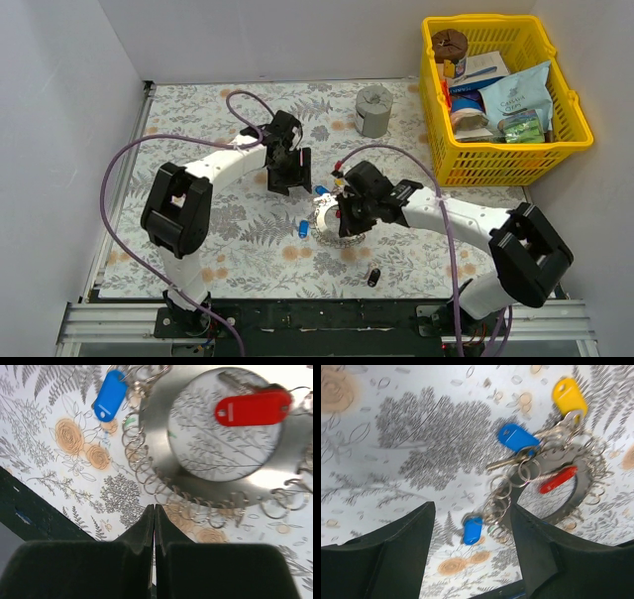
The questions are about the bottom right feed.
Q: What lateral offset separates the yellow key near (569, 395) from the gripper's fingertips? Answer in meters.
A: Probably 0.085 meters right.
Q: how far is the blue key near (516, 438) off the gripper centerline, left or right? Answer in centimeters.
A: Looks like 4.0 centimeters right.
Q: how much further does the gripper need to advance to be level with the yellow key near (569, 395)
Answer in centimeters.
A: 8.6 centimeters or so.
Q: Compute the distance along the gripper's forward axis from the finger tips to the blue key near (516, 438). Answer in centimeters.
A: 6.1 centimeters or so.
